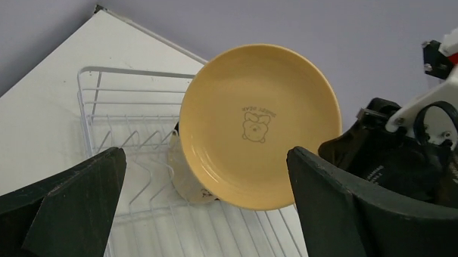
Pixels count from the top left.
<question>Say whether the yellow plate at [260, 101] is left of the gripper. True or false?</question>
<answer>false</answer>
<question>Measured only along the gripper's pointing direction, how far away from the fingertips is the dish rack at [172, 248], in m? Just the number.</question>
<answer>0.043</answer>
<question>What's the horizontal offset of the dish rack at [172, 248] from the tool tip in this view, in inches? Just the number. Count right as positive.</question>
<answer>-2.3</answer>
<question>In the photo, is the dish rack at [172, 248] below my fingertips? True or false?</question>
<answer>true</answer>
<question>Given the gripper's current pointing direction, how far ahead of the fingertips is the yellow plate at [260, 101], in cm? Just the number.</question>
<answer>16.4</answer>
